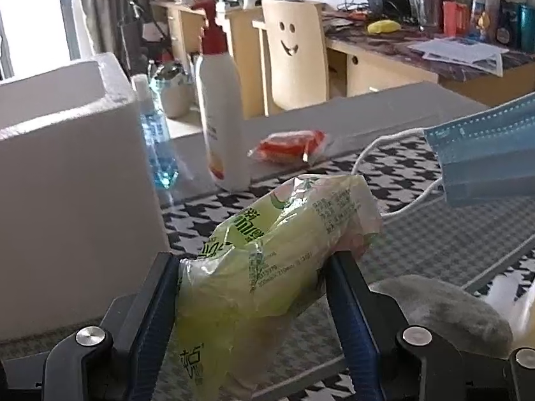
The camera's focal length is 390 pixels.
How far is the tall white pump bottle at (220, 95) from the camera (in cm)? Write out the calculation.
Actual size ≈ 4.1 cm
Endpoints: (199, 99), (240, 93)
Apparent size = √((240 − 199)² + (99 − 93)²) = 41 px
Distance = focal length × actual size ÷ apparent size = 390 × 4.1 ÷ 41 = 39.0 cm
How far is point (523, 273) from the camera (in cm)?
26.8
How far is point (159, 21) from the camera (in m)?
3.105
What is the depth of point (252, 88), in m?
1.997
